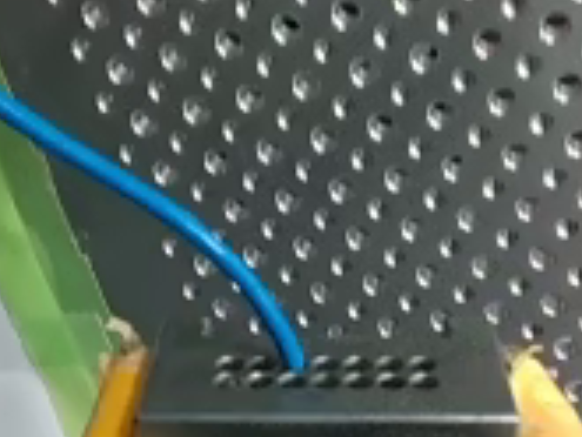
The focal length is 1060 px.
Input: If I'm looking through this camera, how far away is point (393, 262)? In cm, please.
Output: I'd say 38 centimeters.
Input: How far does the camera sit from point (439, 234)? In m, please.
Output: Point (439, 234) sits about 0.36 meters away.
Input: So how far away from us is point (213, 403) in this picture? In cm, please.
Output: Depth: 11 centimeters.
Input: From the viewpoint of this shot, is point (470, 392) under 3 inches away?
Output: no
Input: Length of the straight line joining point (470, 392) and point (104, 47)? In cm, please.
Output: ~26 centimeters
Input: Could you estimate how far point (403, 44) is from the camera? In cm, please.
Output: Estimated at 33 centimeters.
